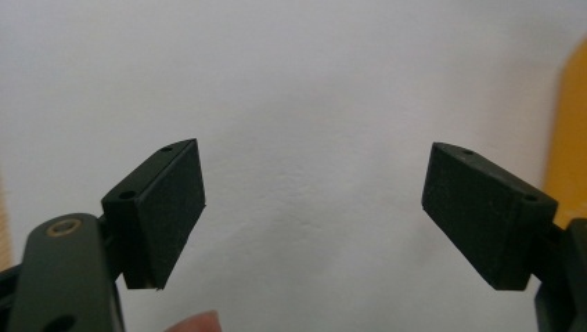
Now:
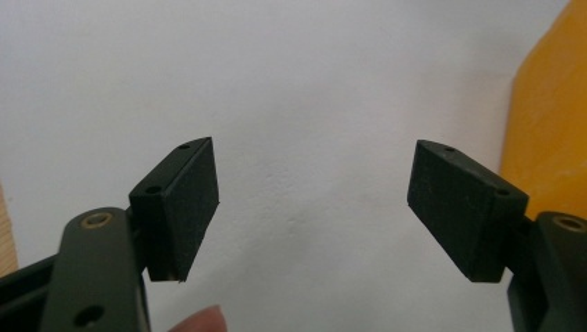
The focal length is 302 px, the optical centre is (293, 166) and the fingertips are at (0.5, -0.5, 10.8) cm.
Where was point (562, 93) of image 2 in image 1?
out of view
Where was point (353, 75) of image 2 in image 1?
[375, 65]
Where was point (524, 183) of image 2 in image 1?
[580, 190]
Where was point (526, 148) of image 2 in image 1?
[583, 150]
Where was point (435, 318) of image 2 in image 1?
out of view
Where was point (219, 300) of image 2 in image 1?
[215, 306]
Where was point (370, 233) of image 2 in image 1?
[394, 240]
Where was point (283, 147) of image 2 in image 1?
[297, 142]
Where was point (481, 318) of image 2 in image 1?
out of view
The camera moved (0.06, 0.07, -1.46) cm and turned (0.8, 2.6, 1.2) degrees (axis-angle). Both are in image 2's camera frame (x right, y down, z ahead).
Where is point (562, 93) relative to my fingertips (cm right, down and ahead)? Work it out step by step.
Same point in image 1: out of view, so can't triangulate
Depth by eye ~ 12.3 cm
Right of the camera = (x - centre x) * depth / focal length = (562 - 293) * 12.3 / 302 = 11.0 cm
Down from the camera = (y - centre y) * depth / focal length = (93 - 166) * 12.3 / 302 = -3.0 cm
From the fingertips = (right, down, depth) - fingertips = (11.0, -3.0, 12.3) - (0.5, -0.5, 10.8) = (10.5, -2.5, 1.5) cm
If I closed now, would that point be between the fingertips? no
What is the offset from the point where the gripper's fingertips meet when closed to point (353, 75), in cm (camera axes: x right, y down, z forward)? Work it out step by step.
Same point in image 1: (375, 65)
Lens distortion: small
Without the rotation = (375, 65) rotated by (-0.8, -2.6, -1.2) degrees = (358, 69)
Disparity in y = 69 - 75 = -6 px, too small to triangulate
Depth by eye ~ 19.1 cm
Right of the camera = (x - centre x) * depth / focal length = (353 - 293) * 19.1 / 302 = 3.8 cm
Down from the camera = (y - centre y) * depth / focal length = (75 - 166) * 19.1 / 302 = -5.8 cm
From the fingertips = (right, down, depth) - fingertips = (3.8, -5.8, 19.1) - (0.5, -0.5, 10.8) = (3.3, -5.3, 8.3) cm
If I closed now, would that point be between the fingertips? no
